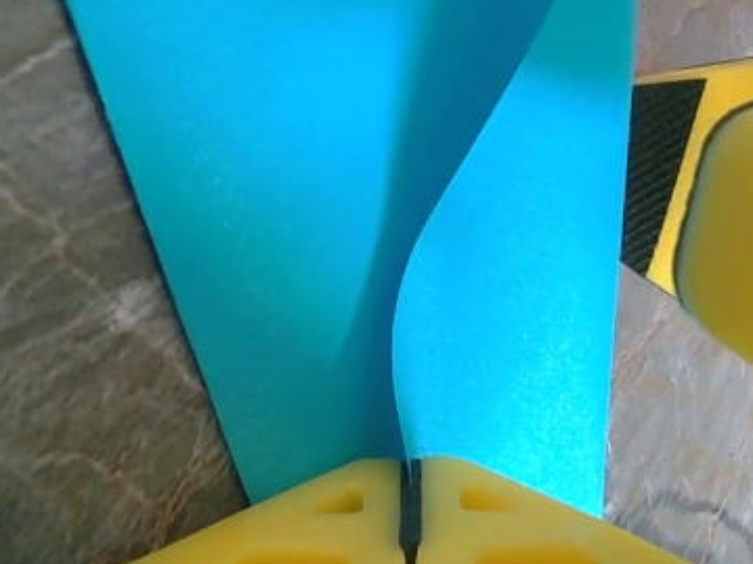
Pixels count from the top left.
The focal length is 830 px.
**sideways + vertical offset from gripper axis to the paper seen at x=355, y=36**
0.6 centimeters to the left, 5.1 centimeters up

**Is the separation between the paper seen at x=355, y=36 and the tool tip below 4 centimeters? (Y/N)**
N

